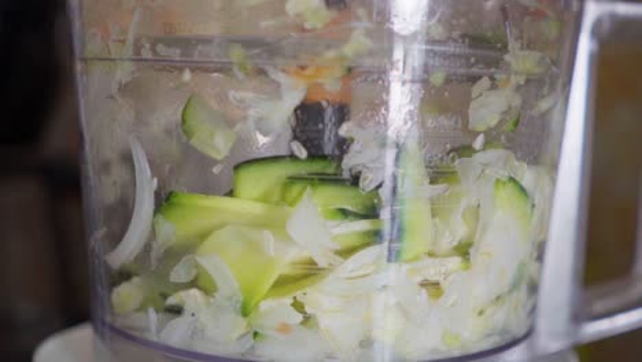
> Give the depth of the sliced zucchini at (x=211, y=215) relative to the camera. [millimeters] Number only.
390
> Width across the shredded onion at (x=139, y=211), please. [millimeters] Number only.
6
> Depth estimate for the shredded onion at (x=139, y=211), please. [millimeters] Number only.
407
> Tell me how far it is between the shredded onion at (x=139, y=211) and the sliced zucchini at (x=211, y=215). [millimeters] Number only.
29
